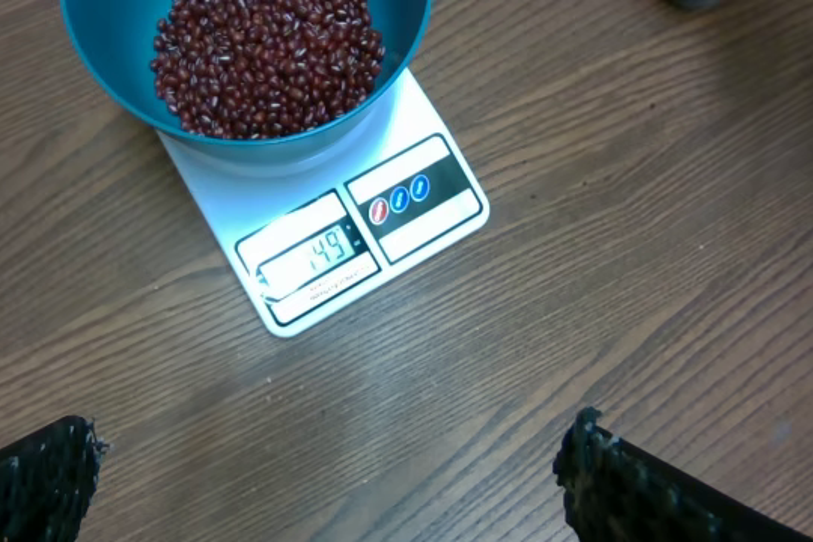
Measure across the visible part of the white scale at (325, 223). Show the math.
True size ≈ 15.2 cm
Opposite edges: (218, 240), (439, 116)
Apparent size = √((439 − 218)² + (240 − 116)²) = 253 px
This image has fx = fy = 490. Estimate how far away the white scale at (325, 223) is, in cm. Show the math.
Distance from the camera = focal length × true size / apparent size = 490 × 15.2 / 253 = 29.4 cm
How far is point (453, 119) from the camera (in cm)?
32.3
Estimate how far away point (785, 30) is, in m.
0.343
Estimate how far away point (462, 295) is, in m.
0.303
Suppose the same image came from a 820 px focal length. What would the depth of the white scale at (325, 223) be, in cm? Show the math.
Distance from the camera = focal length × true size / apparent size = 820 × 15.2 / 253 = 49.3 cm
